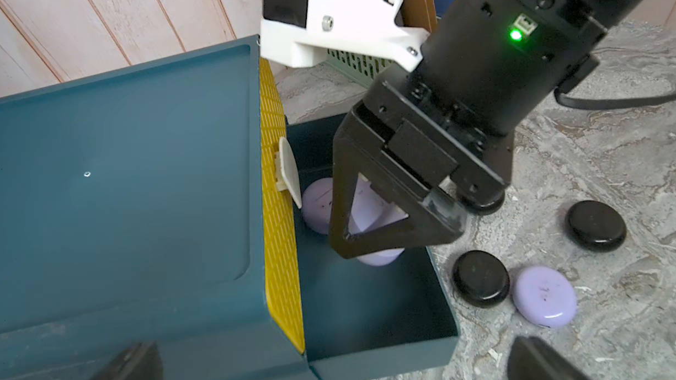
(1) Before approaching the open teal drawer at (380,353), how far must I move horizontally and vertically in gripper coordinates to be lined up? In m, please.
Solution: In the gripper's frame, pointing the fingers straight at the open teal drawer at (380,353) calls for a shift of 0.026 m to the right and 0.101 m down.
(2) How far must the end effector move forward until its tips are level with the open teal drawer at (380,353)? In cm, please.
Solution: Looks like 7.0 cm.
